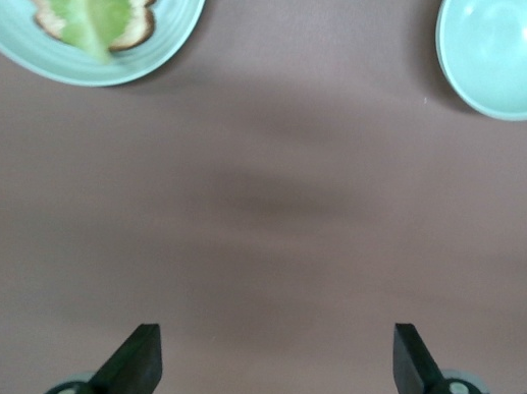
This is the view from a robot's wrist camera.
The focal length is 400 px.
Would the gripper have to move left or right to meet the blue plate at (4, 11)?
Left.
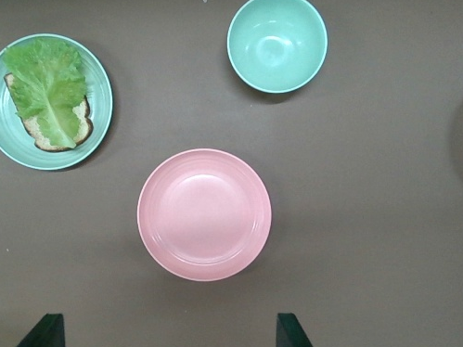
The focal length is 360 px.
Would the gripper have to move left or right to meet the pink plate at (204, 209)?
Right.
